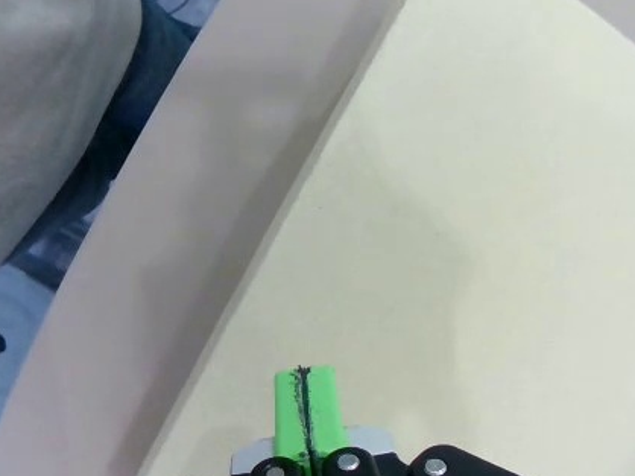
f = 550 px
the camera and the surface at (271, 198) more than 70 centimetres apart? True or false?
False
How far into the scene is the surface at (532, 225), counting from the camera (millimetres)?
Around 196 millimetres
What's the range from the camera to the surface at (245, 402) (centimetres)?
Around 19.1 centimetres
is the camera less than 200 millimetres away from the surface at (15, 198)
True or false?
False
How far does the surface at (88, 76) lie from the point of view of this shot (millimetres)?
Around 346 millimetres
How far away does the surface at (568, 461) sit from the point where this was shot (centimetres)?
Around 20.6 centimetres
